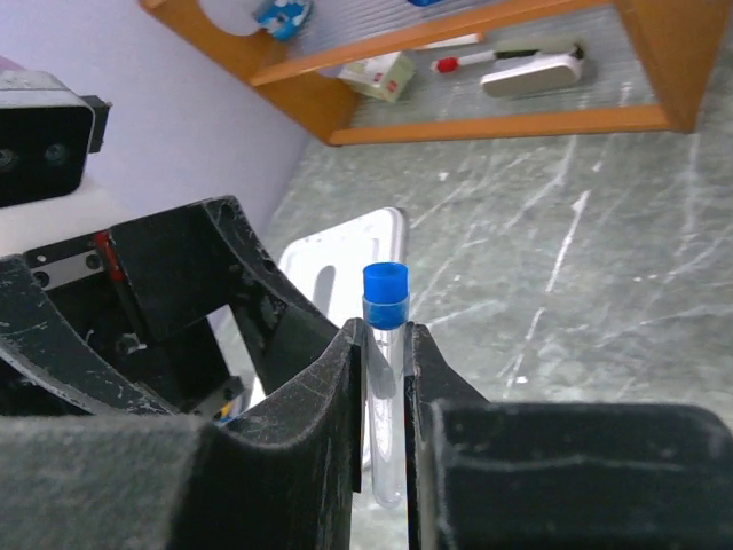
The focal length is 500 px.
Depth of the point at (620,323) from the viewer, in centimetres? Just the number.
36.3
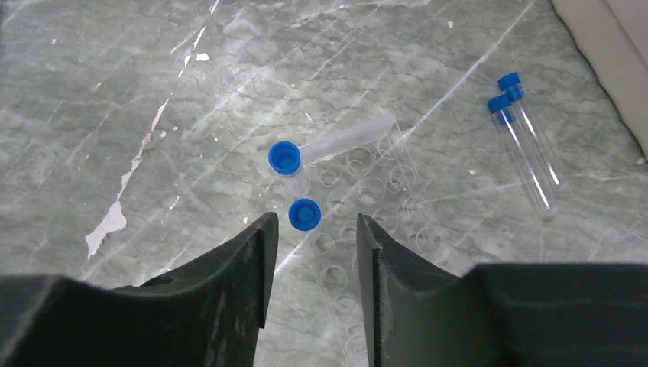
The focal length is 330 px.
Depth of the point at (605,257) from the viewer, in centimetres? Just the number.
21.5
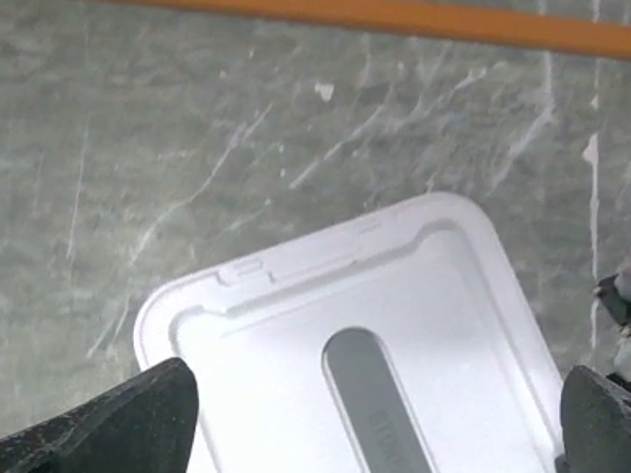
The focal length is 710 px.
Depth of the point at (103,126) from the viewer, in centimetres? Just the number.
44.6
